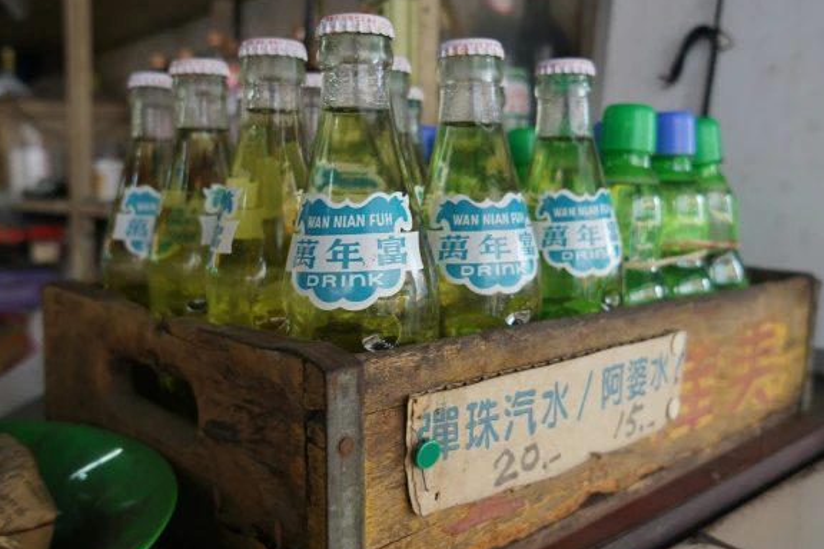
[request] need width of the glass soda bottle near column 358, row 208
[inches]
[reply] 2.1in
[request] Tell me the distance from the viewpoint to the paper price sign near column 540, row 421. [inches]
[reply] 15.0in
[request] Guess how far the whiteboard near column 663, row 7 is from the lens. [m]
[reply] 0.814m
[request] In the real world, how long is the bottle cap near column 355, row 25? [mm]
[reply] 33mm
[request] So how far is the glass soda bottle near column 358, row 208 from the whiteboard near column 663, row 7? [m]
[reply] 0.579m
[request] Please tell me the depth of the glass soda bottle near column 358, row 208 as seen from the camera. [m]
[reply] 0.351m
